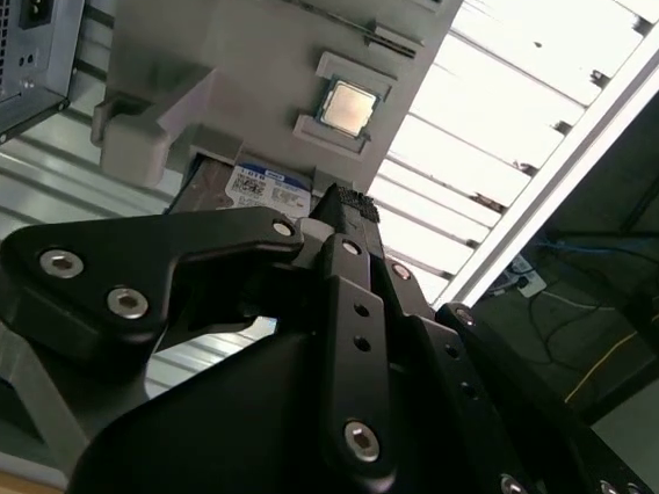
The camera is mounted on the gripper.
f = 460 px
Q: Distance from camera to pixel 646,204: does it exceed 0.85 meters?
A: Yes
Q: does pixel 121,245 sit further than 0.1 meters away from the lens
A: No
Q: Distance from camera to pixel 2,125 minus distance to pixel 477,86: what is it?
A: -0.06 meters
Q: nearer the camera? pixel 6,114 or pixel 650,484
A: Pixel 6,114
